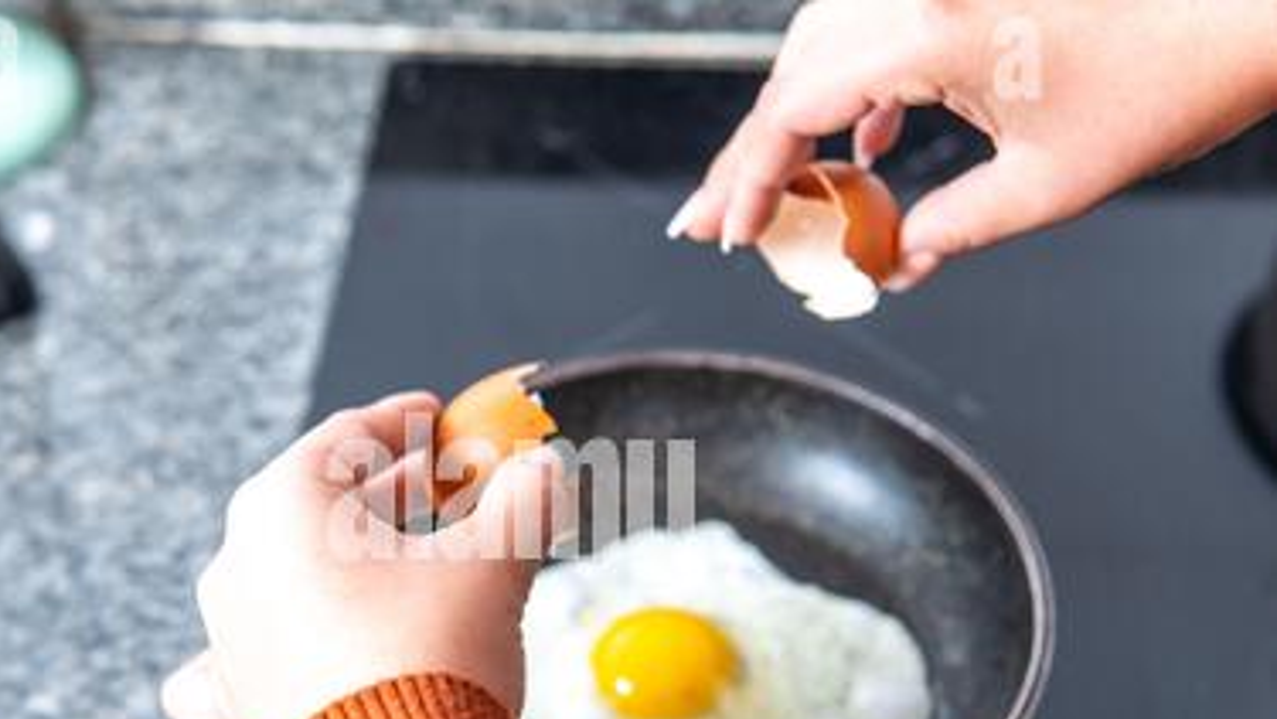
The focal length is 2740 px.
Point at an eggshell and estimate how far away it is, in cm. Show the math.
Position in the image: (836, 240)
Edges: (832, 161), (836, 318)
Apparent size = √((836 − 832)² + (318 − 161)²) = 157 px
Physical size ≈ 5.5 cm
Depth = focal length × physical size ÷ apparent size = 2740 × 5.5 ÷ 157 = 96.0 cm
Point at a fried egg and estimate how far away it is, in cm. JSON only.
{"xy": [710, 696], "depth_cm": 97.0}
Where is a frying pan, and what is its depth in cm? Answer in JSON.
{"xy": [849, 543], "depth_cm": 104.6}
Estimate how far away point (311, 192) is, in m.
1.184
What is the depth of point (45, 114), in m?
1.199
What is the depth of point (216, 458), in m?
1.073
